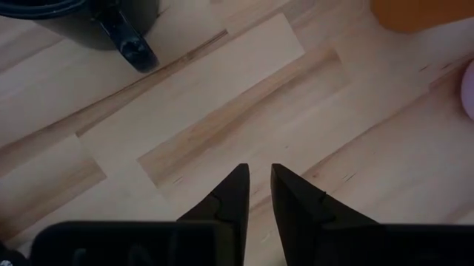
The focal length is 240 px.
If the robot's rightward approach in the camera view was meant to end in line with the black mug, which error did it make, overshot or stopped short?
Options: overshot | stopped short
overshot
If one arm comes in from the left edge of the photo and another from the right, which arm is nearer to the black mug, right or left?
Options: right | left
left
